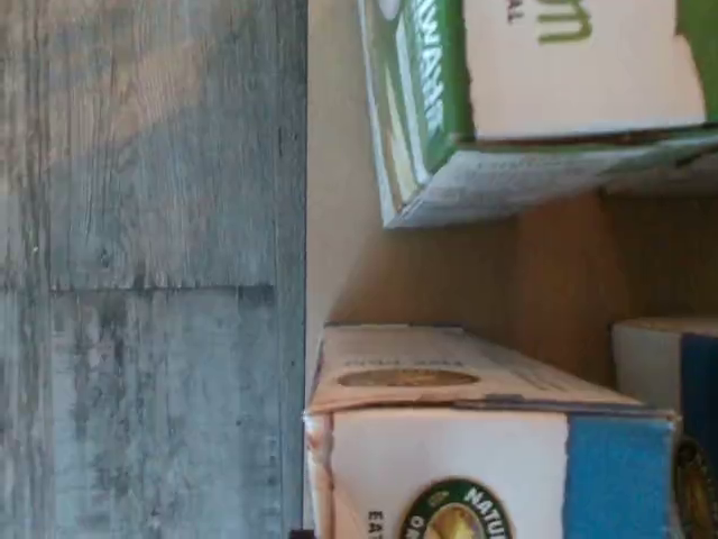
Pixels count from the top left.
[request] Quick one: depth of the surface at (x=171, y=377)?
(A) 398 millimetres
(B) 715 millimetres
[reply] A
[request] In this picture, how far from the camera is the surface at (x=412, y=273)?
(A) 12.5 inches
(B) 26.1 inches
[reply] A
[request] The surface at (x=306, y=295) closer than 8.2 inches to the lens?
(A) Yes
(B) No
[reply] B
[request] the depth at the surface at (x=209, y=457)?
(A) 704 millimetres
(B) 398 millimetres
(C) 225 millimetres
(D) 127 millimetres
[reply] B
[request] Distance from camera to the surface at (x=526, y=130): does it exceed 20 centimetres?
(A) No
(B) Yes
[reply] A
